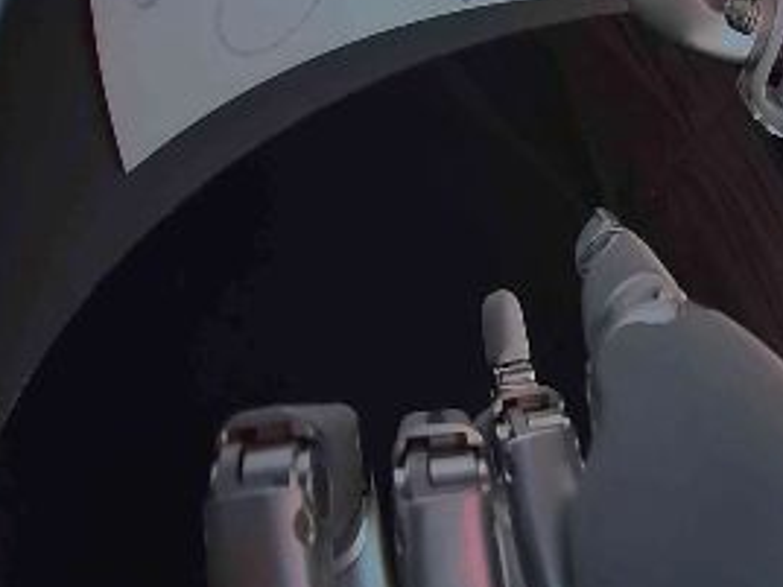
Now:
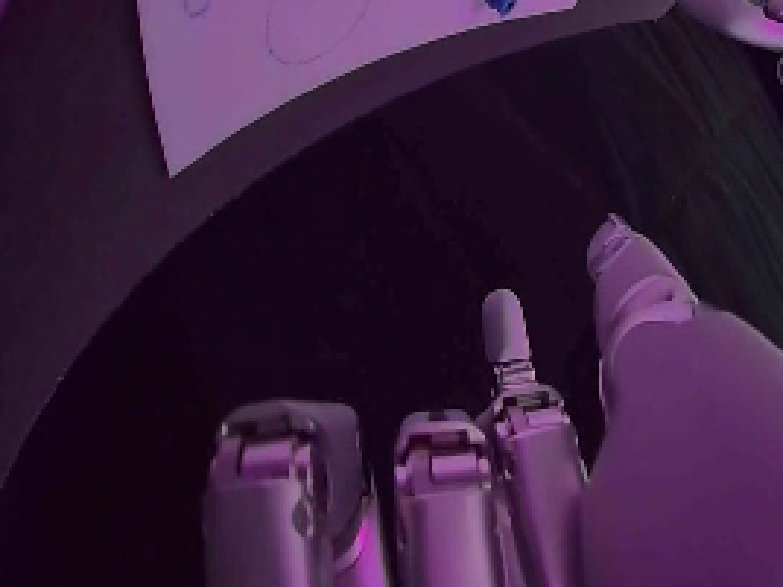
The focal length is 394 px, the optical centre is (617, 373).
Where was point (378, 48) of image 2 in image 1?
[336, 36]
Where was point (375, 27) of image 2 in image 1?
[332, 14]
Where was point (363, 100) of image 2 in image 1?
[325, 91]
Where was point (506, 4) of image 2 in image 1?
out of view
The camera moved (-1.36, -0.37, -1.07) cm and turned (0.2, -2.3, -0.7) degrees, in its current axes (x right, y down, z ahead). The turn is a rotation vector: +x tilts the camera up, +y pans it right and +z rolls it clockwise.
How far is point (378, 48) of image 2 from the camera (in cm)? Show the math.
Match in image 1: (336, 36)
Lens distortion: too large to triangulate
Depth ≈ 19.8 cm
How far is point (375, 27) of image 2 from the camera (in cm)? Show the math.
Match in image 1: (332, 14)
Lens distortion: too large to triangulate
Depth ≈ 18.0 cm
